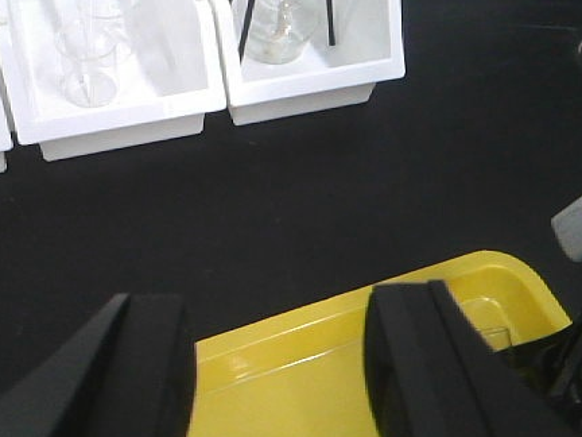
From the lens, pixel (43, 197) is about 51.4 centimeters away.
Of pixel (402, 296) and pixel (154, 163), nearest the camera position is pixel (402, 296).
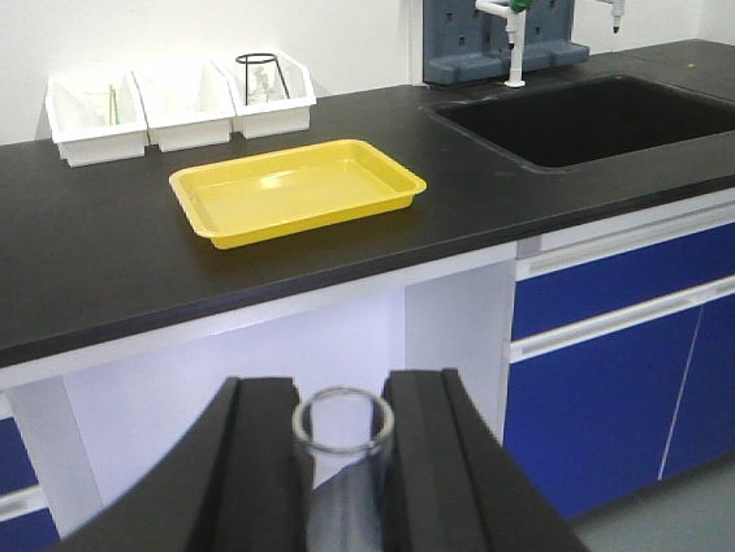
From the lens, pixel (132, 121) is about 116.5 centimeters away.
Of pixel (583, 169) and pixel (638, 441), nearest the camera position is pixel (583, 169).
